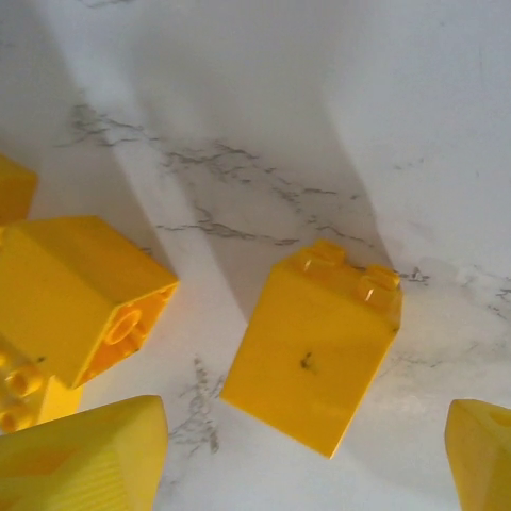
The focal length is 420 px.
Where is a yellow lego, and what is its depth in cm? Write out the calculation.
Pixel: (324, 324)
Opposite edges: (254, 311), (376, 372)
Size in pixels = √((376 - 254)² + (372 - 311)²) = 136 px
Physical size ≈ 3.1 cm
Depth = focal length × physical size / size in pixels = 420 × 3.1 / 136 = 9.6 cm
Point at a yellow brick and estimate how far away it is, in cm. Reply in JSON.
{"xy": [78, 298], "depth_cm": 11.0}
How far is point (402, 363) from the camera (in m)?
0.124
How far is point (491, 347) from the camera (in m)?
0.117
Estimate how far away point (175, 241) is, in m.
0.136
